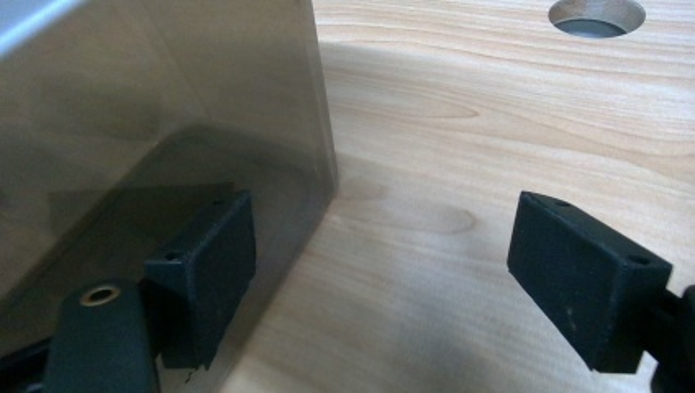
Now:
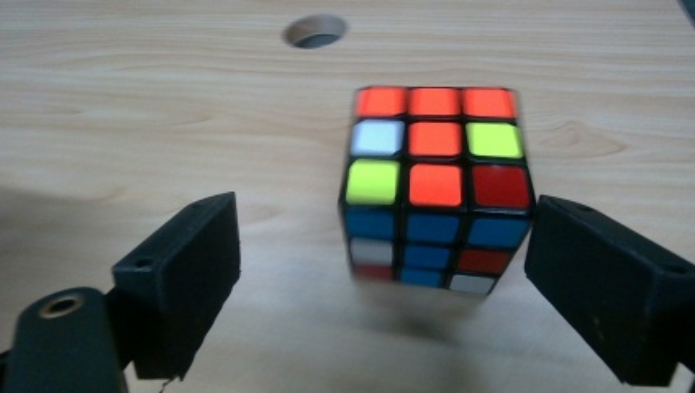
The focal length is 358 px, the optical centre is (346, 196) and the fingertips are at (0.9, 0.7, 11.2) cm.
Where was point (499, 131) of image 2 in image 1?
out of view
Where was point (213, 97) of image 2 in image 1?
[478, 88]
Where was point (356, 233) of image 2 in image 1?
out of view
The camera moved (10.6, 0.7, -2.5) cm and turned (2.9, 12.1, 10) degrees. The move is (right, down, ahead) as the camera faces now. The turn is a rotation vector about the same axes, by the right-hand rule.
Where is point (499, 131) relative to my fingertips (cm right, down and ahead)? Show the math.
Match in image 1: out of view, so can't triangulate
Depth by eye ≈ 11.8 cm
Right of the camera = (x - centre x) × depth / focal length = (499 - 346) × 11.8 / 358 = 5.0 cm
Down from the camera = (y - centre y) × depth / focal length = (131 - 196) × 11.8 / 358 = -2.1 cm
Offset = (right, down, depth) - fingertips = (5.0, -2.1, 11.8) - (0.9, 0.7, 11.2) = (4.1, -2.8, 0.6) cm
Between the fingers? no
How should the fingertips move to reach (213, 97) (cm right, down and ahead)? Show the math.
Match in image 1: (478, 88)
Lens distortion: small
Corrected for the turn = (478, 88) rotated by (-2.9, -12.1, -10) degrees = (379, 98)
Shift in x = 379 - 213 = 166 px
Pixels from centre = 379 - 346 = 33 px
Depth = (focal length × move right - pixels from centre × move ahead) / shift = (358 × 10.6 - 33 × (-2.5)) / 166 = (3794.8 - (-82.5)) / 166 = 3877.3 / 166 = 23.4 cm
Right of the camera = (x - centre x) × depth / focal length = (213 - 346) × 23.4 / 358 = -8.7 cm
Down from the camera = (y - centre y) × depth / focal length = (97 - 196) × 23.4 / 358 = -6.5 cm
Offset = (right, down, depth) - fingertips = (-8.7, -6.5, 23.4) - (0.9, 0.7, 11.2) = (-9.6, -7.2, 12.2) cm
Between the fingers? no
